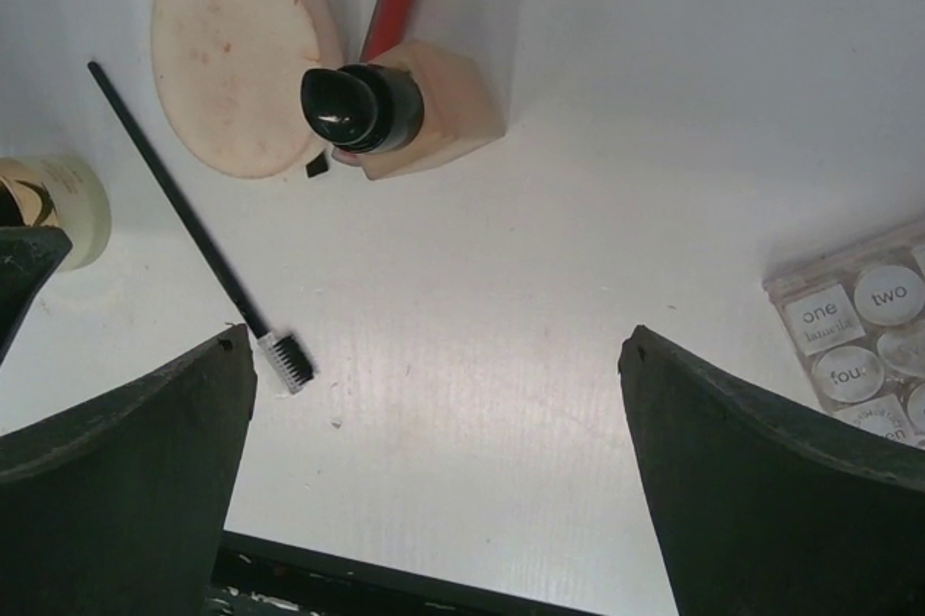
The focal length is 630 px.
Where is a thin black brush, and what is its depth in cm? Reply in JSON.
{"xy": [281, 348], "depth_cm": 28.4}
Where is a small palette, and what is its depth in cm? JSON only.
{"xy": [911, 322], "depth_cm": 20.1}
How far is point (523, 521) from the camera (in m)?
0.270
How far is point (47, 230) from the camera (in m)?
0.260
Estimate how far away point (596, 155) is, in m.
0.229
